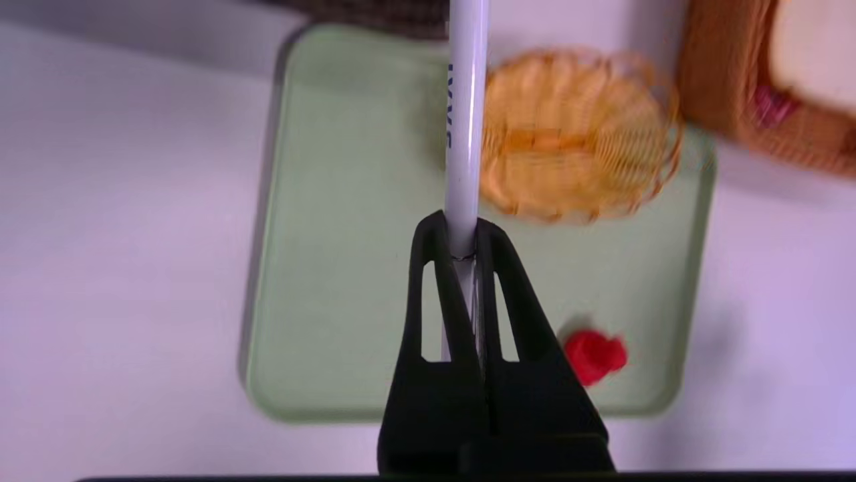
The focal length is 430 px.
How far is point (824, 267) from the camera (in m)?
0.484
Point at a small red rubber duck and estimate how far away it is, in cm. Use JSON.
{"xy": [596, 353], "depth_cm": 34.9}
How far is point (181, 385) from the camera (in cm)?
27.8
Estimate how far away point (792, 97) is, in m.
0.374
